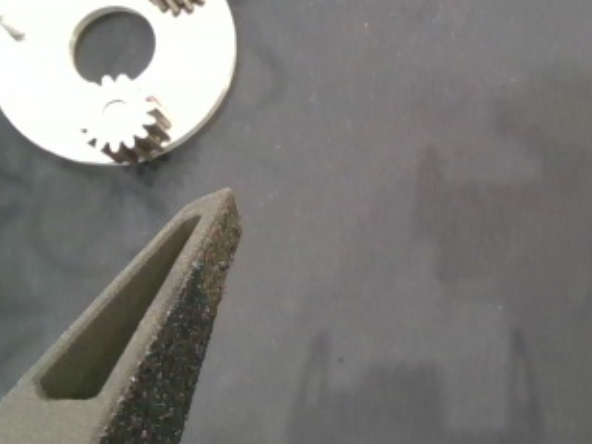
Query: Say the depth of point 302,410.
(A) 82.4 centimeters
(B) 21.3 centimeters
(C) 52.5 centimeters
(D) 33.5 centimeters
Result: D
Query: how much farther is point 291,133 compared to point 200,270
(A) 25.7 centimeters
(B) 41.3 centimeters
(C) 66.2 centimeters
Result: A
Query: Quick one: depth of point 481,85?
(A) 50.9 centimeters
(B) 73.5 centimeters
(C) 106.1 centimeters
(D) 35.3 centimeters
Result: D
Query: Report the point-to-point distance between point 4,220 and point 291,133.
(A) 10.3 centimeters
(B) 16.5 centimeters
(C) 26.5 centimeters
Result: B
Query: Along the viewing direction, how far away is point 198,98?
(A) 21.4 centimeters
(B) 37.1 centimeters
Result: B
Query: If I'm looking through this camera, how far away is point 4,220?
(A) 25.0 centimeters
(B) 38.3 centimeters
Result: B
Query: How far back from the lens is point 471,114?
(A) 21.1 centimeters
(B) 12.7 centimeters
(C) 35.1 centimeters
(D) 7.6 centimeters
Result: C
